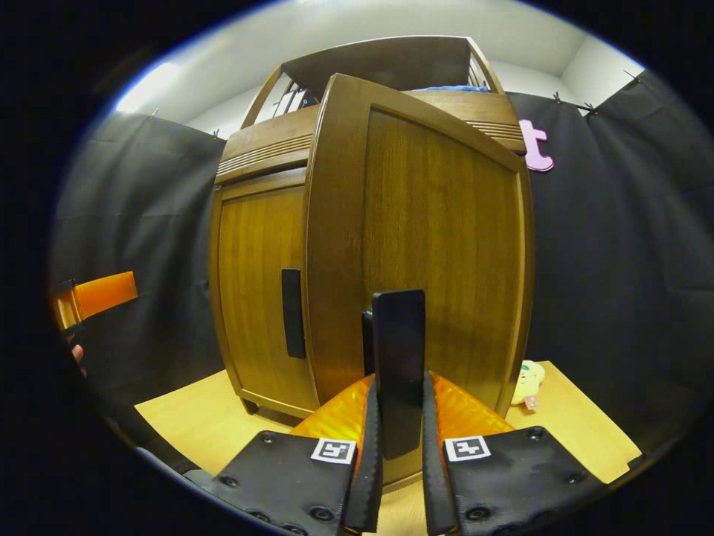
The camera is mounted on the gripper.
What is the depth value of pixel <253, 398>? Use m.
0.325 m

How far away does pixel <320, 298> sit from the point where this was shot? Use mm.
119 mm

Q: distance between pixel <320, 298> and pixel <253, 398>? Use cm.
35.3 cm

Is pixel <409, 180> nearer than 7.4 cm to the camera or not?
No

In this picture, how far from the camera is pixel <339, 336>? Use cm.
12.5 cm

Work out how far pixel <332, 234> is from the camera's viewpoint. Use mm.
121 mm

